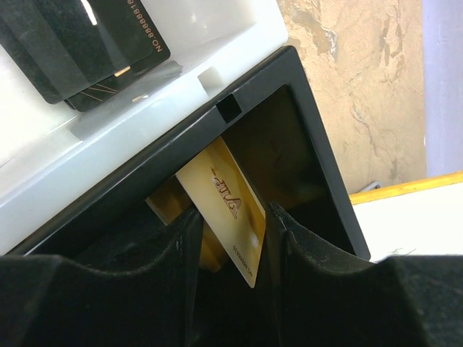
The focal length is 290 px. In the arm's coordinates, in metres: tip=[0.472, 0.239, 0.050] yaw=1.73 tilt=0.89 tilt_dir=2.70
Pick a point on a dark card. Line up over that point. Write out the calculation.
Dark card: at (68, 45)
Where the gripper would land: (232, 206)
Gap right in the image ≈ -0.067 m
Gap up in the image ≈ 0.077 m
Image right, in the arm's axes = (cos(yaw), sin(yaw)) = (cos(1.73), sin(1.73)) = (-0.159, 0.987)
Image up, in the arm's axes = (-sin(yaw), cos(yaw)) = (-0.987, -0.159)
Move = gap right × image right + gap up × image up = -0.067 × (-0.159, 0.987) + 0.077 × (-0.987, -0.159) = (-0.065, -0.078) m
Goal = tip + move = (0.472, 0.239) + (-0.065, -0.078) = (0.407, 0.161) m
Length of the move = √((-0.065)² + (-0.078)²) = 0.102 m
Lined up already (within 0.02 m)? 0.102 ≥ 0.02, so no
